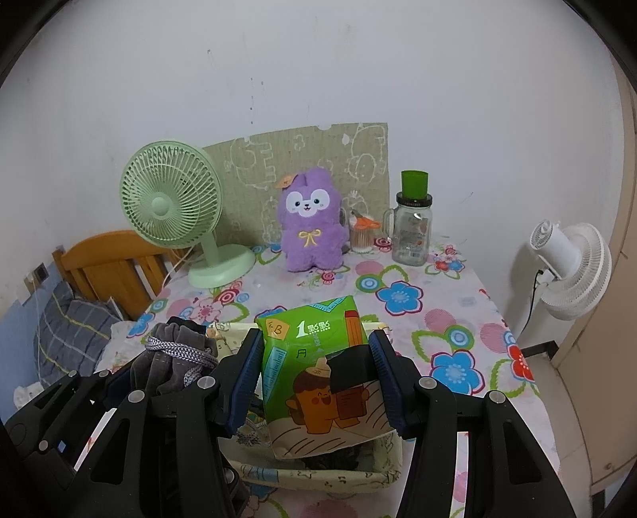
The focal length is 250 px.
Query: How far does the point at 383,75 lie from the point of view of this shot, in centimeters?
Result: 38.8 centimeters
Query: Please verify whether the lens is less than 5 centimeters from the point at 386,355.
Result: no
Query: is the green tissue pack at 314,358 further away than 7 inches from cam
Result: no
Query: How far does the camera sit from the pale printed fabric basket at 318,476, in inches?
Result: 4.7 inches
